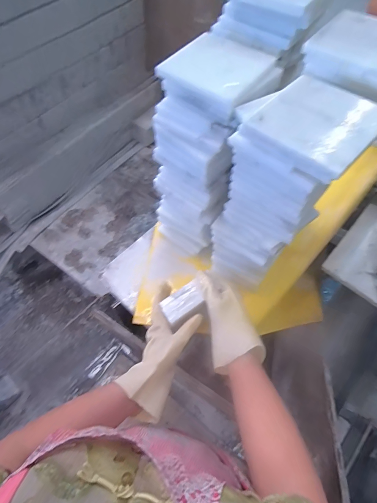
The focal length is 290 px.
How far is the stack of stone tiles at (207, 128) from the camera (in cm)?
47.0
